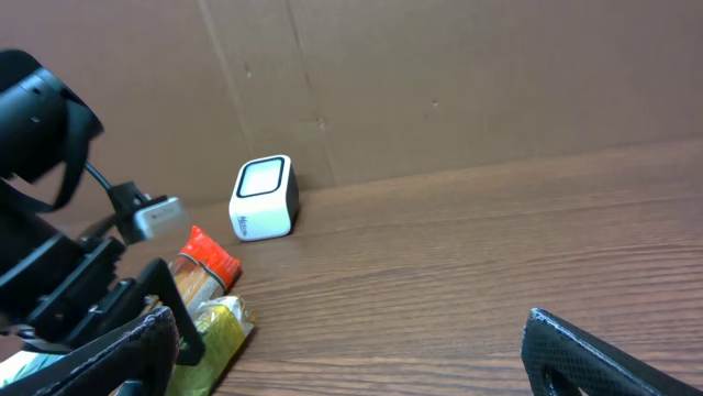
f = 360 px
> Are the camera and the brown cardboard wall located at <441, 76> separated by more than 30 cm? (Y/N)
Y
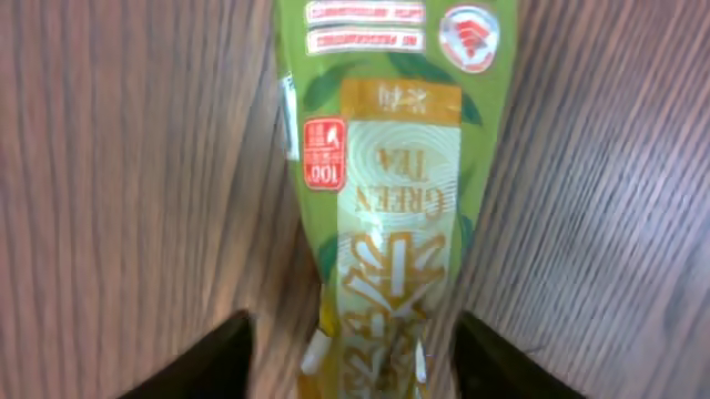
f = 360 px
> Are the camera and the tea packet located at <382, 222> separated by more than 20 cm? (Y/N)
N
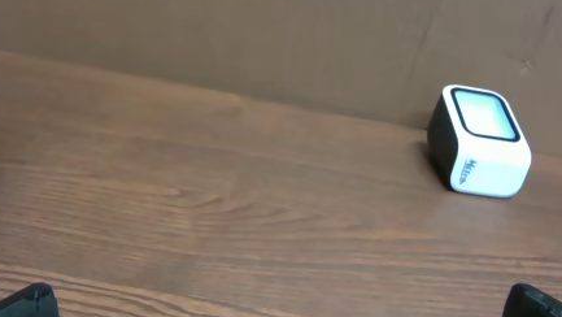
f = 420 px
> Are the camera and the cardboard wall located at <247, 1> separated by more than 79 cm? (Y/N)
N
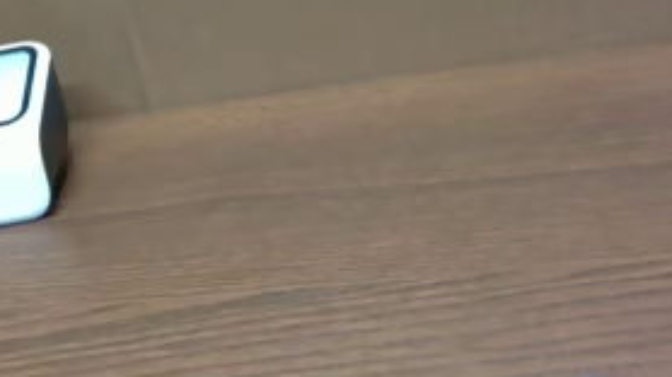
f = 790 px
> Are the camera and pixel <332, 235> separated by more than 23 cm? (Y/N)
Y
